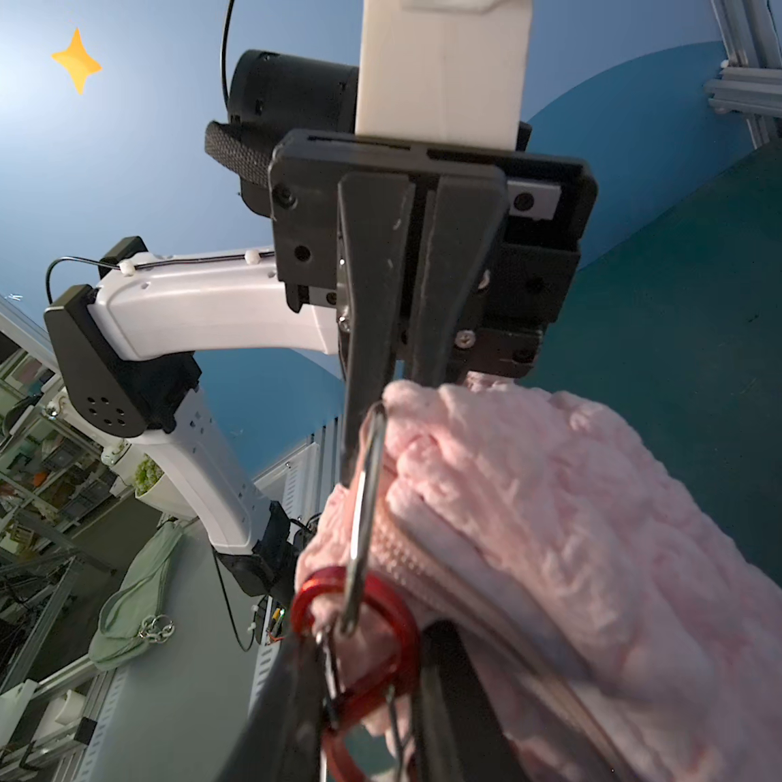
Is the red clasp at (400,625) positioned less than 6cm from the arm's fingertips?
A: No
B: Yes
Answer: B
